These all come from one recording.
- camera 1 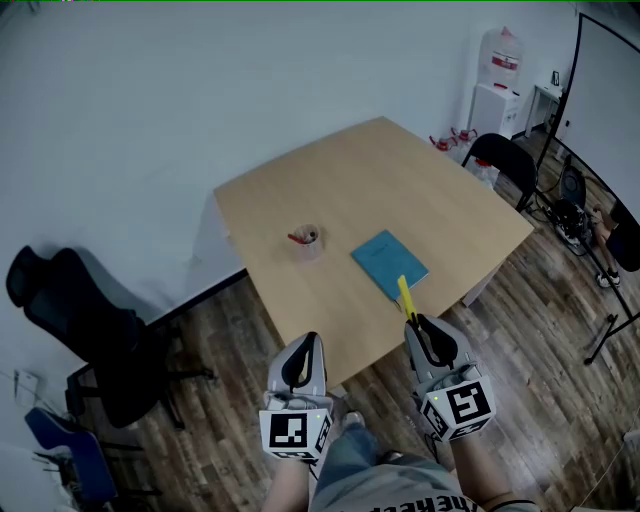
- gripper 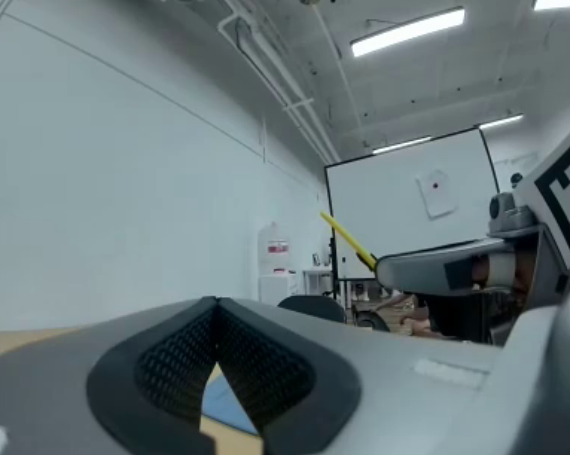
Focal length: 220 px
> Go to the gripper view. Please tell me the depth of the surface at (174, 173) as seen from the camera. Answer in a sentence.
In camera coordinates, the surface at (174, 173) has a depth of 1199 millimeters.
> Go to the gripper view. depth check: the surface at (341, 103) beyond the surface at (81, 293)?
yep
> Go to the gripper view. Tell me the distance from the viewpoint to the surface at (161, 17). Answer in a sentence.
The depth at the surface at (161, 17) is 1074 millimeters.
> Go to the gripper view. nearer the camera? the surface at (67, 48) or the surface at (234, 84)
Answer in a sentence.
Of the surface at (67, 48) and the surface at (234, 84), the shallower in depth is the surface at (67, 48).
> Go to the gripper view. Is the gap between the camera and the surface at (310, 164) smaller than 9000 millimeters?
yep
